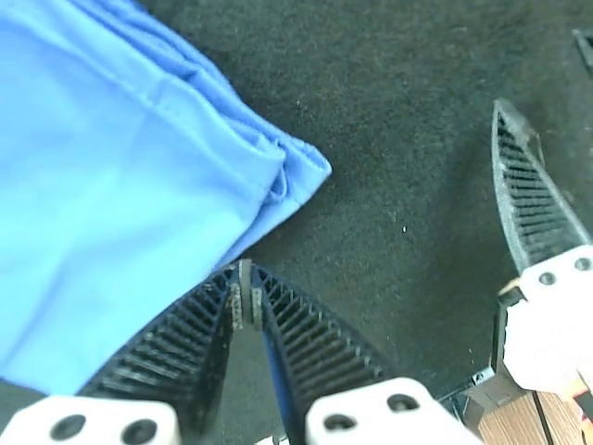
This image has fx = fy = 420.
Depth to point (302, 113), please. 0.172 m
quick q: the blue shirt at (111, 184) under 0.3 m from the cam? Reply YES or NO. YES
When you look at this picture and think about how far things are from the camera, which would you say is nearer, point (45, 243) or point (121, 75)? Point (121, 75)
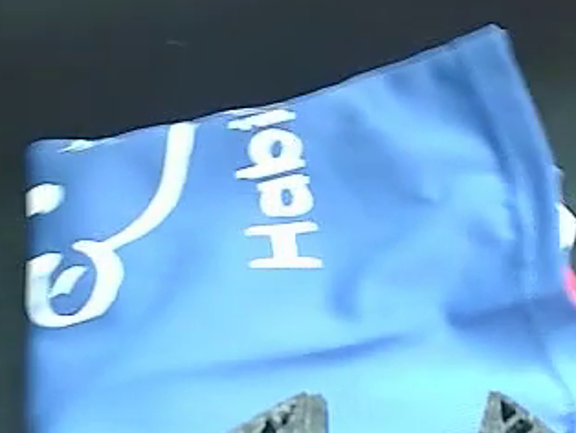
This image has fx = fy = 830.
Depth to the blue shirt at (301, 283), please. 0.264 m
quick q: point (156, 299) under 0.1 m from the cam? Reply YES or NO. NO
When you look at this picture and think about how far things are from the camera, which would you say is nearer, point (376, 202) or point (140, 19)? Point (376, 202)
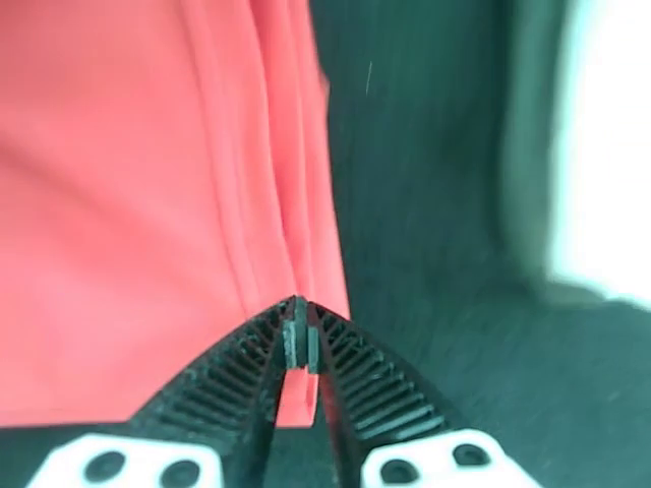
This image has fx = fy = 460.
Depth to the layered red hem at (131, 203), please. 0.161 m
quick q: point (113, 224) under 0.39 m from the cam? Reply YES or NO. YES
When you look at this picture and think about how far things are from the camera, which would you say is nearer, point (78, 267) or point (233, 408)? Point (233, 408)
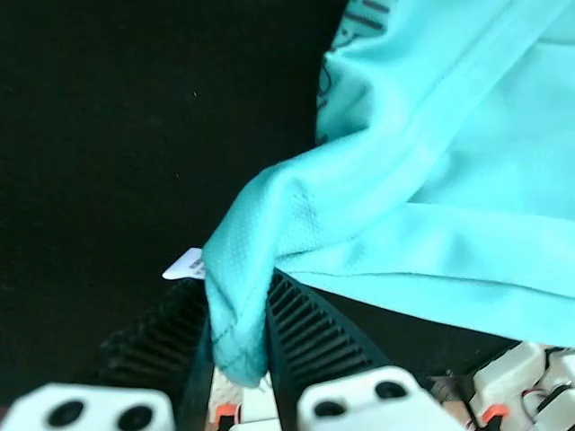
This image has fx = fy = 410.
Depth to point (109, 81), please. 0.179 m
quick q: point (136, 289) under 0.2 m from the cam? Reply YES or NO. NO
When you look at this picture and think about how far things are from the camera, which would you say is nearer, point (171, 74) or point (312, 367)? Point (312, 367)
